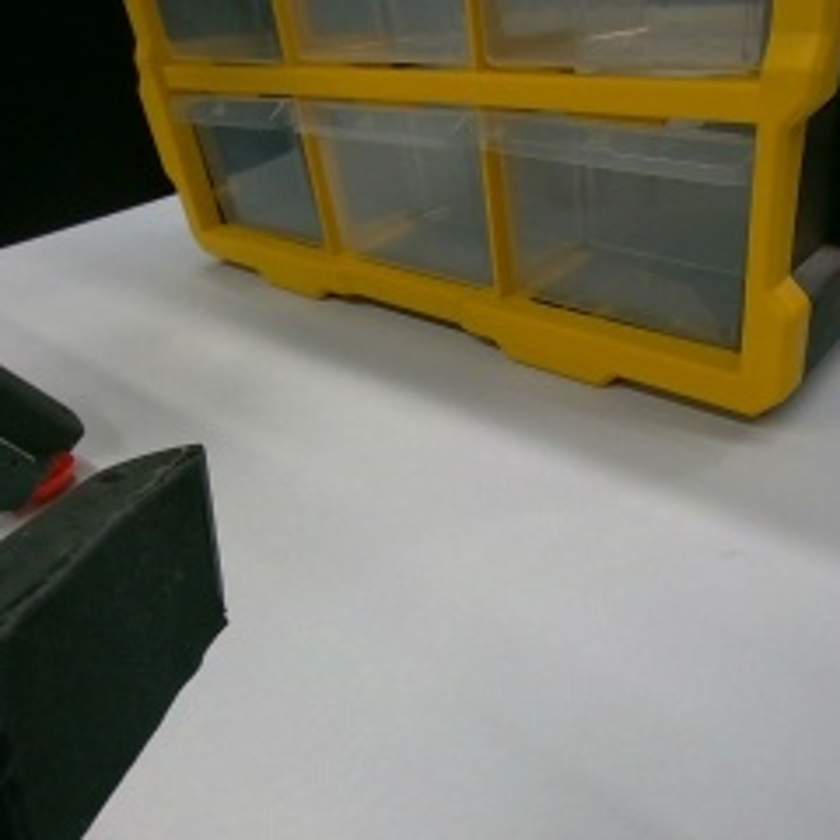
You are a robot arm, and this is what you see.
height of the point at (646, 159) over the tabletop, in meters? It's 0.094 metres up.
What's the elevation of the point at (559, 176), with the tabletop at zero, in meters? It's 0.081 metres up.
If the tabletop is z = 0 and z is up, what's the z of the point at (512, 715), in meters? It's 0.000 metres up.
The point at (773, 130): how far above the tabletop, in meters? It's 0.106 metres up.
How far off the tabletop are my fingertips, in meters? The drop is 0.094 metres.
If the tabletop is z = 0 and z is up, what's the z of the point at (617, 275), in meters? It's 0.044 metres up.
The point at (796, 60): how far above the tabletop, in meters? Its height is 0.125 metres.
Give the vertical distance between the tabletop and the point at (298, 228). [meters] It's 0.034 metres up.
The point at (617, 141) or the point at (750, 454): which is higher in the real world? It's the point at (617, 141).
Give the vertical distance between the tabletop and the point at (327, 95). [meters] Its height is 0.108 metres.
